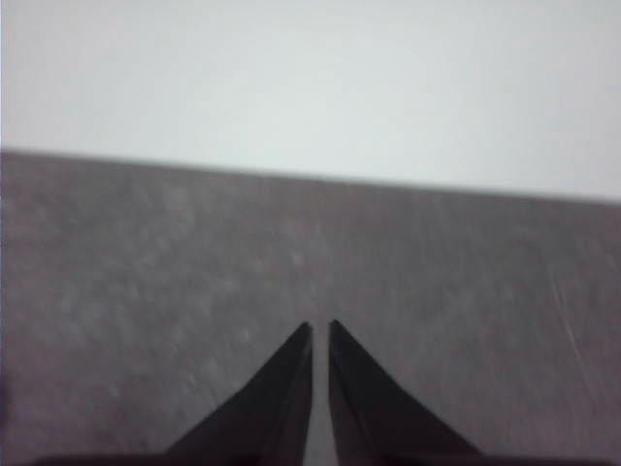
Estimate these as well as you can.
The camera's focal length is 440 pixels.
Query: how far between the spot at (447, 85) and the spot at (553, 331)
Give it in centimetres.
Result: 39.1cm
Query: Depth estimate for the spot at (553, 331), please. Give it in centimetres.
Result: 41.9cm
Query: Estimate the distance from the camera to the spot at (604, 434). Give it in centimetres.
Result: 31.7cm
Query: What's the depth of the spot at (170, 311) in this frame, in centimetres?
Result: 40.0cm
Query: Depth to the spot at (570, 266), please. Give it in centimetres.
Result: 53.2cm
Query: What distance is the spot at (447, 85) from the camera at, in centimetres?
Result: 65.3cm
Query: Camera-to-spot at (116, 267) range, in centimetres?
Result: 45.7cm
Query: For this image, determine the depth of the spot at (383, 187). Give it in centimetres.
Result: 71.6cm
